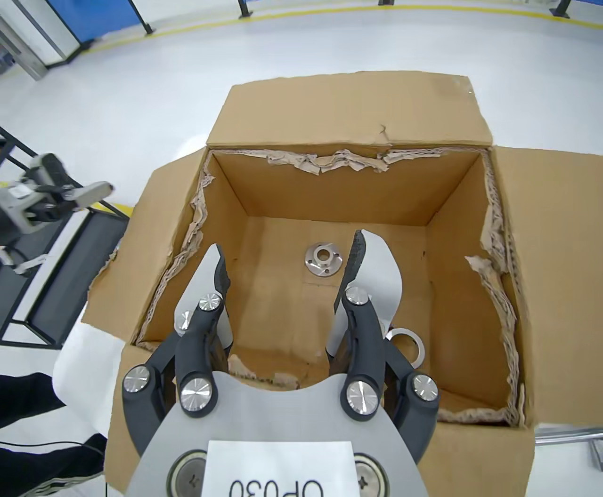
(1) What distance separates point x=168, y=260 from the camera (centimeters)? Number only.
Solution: 23.3
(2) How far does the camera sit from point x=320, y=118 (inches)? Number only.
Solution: 10.2
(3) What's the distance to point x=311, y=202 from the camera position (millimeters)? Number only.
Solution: 341
